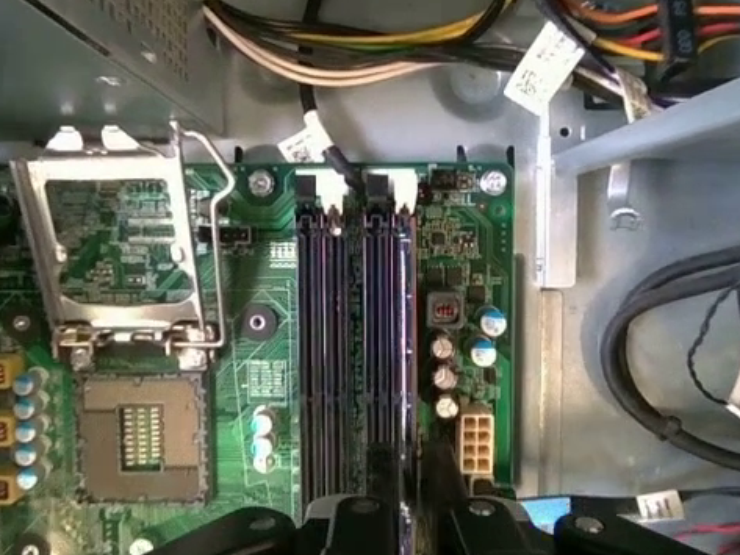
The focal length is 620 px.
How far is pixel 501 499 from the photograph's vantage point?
0.407 ft

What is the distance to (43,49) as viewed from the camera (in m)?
0.103

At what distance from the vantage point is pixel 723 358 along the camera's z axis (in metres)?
0.211

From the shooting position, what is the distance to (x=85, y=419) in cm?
19.4

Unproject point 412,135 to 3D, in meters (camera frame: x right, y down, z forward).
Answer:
(0.014, -0.046, 0.201)

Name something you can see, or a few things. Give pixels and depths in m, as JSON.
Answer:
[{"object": "processor socket", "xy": [143, 430], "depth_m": 0.196}, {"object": "ram", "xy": [405, 375], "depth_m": 0.169}]

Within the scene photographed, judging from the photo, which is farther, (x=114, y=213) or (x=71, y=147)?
(x=114, y=213)

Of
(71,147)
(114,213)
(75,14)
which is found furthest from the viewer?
(114,213)

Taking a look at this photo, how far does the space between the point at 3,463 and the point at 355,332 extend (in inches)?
4.76

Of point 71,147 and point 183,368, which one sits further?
point 183,368

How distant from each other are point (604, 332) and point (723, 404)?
0.043 meters

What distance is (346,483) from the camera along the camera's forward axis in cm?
19.2

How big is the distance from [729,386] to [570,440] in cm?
5.7

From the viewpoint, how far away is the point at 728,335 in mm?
211

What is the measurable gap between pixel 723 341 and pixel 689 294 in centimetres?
2.9

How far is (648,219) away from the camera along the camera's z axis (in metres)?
0.208

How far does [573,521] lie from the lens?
0.107 meters

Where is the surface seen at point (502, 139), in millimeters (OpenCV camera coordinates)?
(43, -45, 202)
